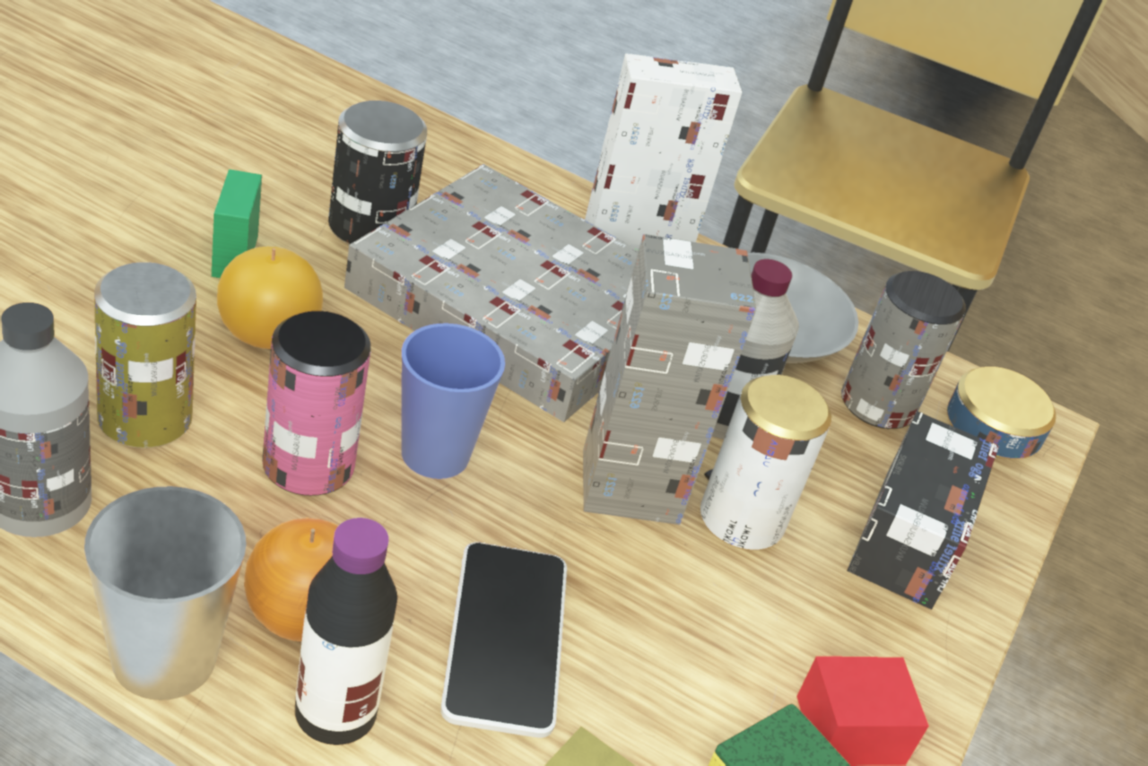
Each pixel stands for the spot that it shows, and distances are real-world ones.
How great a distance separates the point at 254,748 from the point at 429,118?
743 millimetres

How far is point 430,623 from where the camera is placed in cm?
96.5

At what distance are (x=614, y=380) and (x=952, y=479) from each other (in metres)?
0.267

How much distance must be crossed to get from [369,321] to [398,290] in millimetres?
38

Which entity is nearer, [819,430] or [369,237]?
[819,430]

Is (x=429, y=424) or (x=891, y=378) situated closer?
(x=429, y=424)

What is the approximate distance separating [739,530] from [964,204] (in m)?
1.507

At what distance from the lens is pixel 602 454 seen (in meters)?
1.031

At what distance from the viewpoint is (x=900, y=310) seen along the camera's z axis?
1.138 m

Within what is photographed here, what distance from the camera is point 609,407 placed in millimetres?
1020

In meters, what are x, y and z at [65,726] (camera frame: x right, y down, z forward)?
(-0.659, 0.445, 1.881)

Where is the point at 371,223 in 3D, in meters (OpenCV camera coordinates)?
(-0.171, -0.135, 1.232)

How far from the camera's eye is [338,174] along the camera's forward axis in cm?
121.9

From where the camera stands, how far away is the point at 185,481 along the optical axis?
101.7 cm

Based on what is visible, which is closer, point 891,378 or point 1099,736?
point 891,378

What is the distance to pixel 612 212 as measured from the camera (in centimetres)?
126.8

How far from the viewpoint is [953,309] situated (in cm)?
114.5
